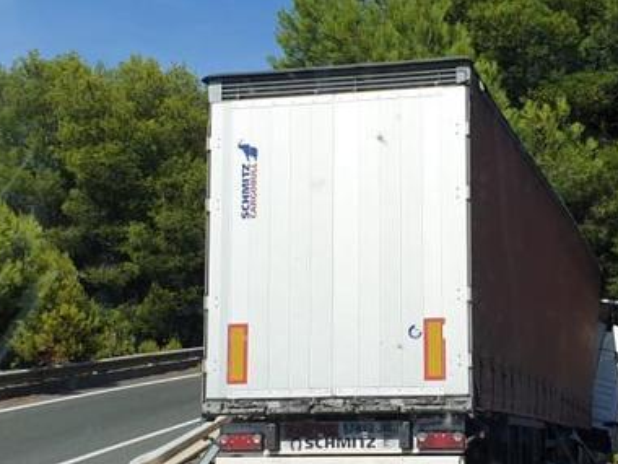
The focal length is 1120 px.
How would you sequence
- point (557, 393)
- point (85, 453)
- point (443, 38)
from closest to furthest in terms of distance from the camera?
1. point (557, 393)
2. point (85, 453)
3. point (443, 38)

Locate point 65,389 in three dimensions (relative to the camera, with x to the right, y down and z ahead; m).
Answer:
(-5.72, 3.74, 26.91)

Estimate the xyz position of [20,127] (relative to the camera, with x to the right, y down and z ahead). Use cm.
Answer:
(-1282, -462, 5139)

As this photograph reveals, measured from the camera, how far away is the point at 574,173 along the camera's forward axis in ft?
76.8

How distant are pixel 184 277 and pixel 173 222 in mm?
2178

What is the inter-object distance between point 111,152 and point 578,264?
98.9 ft

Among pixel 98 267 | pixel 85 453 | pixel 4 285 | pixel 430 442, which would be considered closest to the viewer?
pixel 430 442

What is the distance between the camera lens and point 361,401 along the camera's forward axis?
28.2 ft

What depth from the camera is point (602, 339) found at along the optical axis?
2020cm

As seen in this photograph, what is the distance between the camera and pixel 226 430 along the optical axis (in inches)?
349

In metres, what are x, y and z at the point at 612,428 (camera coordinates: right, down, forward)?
(5.35, 3.47, 19.29)

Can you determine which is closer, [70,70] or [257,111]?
[257,111]

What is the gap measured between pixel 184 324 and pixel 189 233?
12.2 feet

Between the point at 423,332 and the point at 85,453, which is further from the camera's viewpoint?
the point at 85,453

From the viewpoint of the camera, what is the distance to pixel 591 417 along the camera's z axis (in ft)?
58.4

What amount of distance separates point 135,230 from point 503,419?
1325 inches

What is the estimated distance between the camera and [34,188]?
46721 millimetres

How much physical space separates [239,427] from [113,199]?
36.6 metres

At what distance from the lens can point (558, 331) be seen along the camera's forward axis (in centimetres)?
1394

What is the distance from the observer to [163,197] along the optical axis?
143 ft

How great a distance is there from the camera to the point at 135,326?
4248 cm

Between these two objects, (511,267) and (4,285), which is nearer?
(511,267)

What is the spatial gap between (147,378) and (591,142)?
13.8 m
